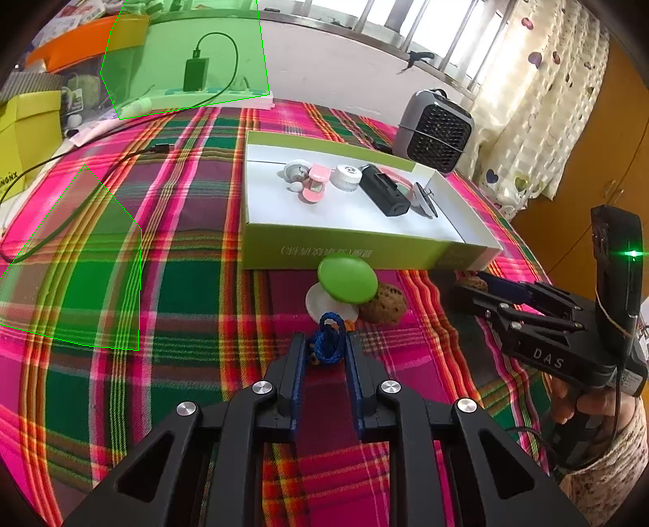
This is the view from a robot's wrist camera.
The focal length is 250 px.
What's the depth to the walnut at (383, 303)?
13.5 cm
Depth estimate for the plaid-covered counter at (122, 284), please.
11.3 cm
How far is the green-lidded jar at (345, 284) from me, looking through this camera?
12.5 cm
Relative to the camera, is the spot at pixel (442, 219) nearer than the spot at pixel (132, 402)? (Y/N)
N
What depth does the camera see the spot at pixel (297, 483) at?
8.3 cm
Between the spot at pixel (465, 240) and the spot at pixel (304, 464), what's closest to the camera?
the spot at pixel (304, 464)
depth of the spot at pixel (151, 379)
9.1 cm
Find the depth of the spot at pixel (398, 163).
26.7 cm
